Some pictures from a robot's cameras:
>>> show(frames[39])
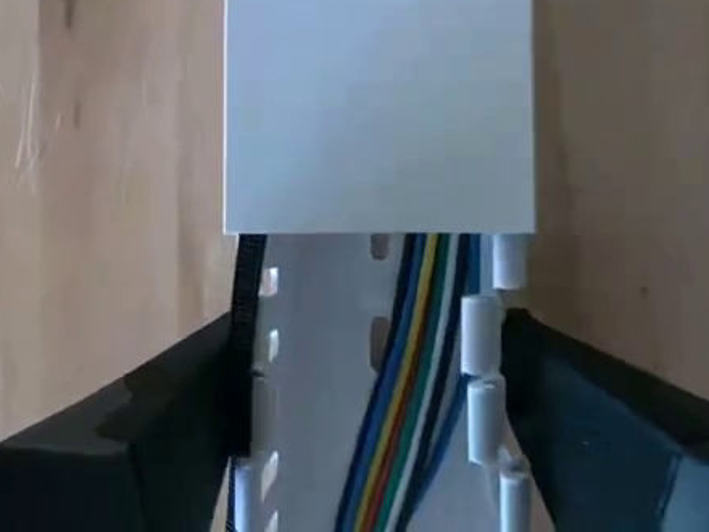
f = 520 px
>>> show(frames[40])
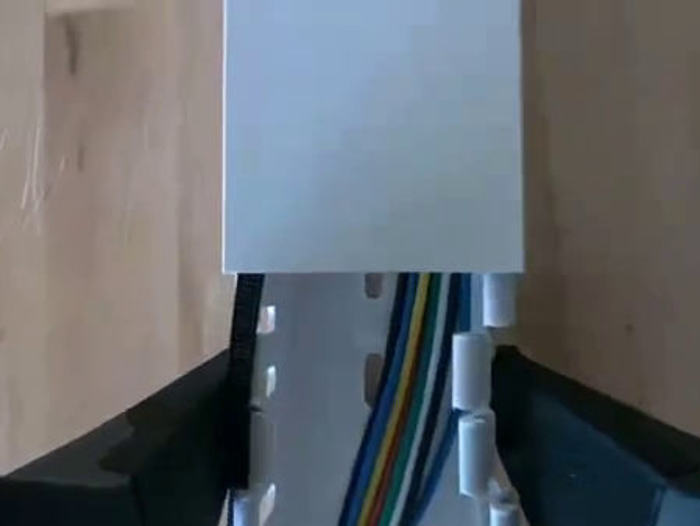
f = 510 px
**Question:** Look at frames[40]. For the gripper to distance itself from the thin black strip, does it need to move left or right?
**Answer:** right

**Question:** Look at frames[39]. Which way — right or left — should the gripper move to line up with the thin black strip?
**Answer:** left

